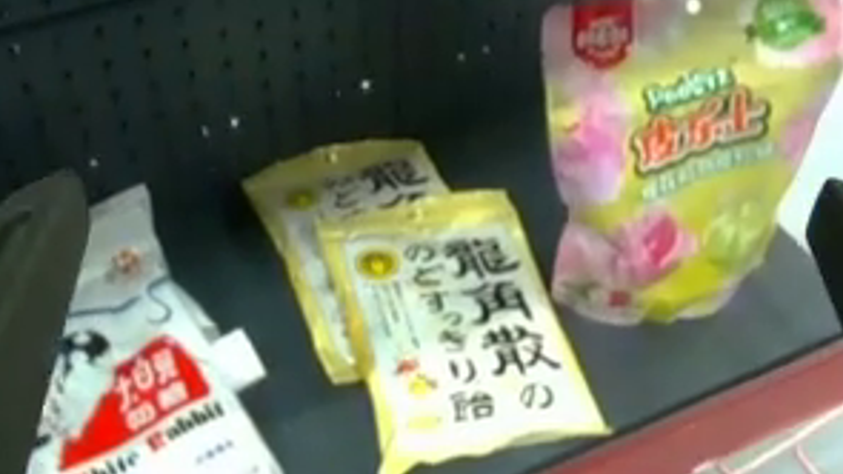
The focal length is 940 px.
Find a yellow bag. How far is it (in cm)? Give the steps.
Location: (478, 386)
Opposite edges: (358, 355), (549, 306)
Size in the image = √((549 − 358)² + (355 − 306)²) = 197 px
Physical size ≈ 12.1 cm
Distance = focal length × physical size ÷ size in the image = 940 × 12.1 ÷ 197 = 57.7 cm
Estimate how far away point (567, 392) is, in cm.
53.9
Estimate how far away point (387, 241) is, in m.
0.598
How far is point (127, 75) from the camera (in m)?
0.579
